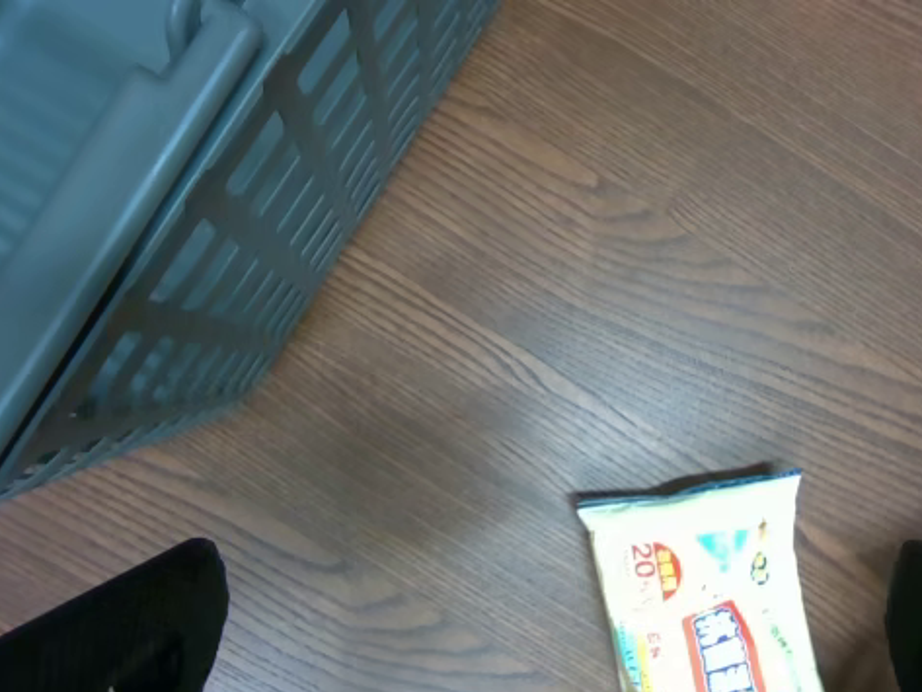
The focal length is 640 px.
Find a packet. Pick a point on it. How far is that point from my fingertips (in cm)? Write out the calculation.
Where the fingertips would meet: at (539, 577), depth ≈ 9.5 cm
Packet: at (692, 546), depth ≈ 38.9 cm
Ahead = object depth - fingertip depth = 38.9 - 9.5 = 29.4 cm
Right of the fingertips ≈ 9.2 cm
Down from the fingertips ≈ 8.5 cm
Total distance = sqrt(ahead^2 + right^2 + down^2) = sqrt(29.4^2 + 9.2^2 + 8.5^2) = 32.0 cm
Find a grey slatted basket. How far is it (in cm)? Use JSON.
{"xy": [147, 193], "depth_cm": 13.2}
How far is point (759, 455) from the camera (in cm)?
40.7
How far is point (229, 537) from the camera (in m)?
0.366
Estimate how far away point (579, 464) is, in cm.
39.3
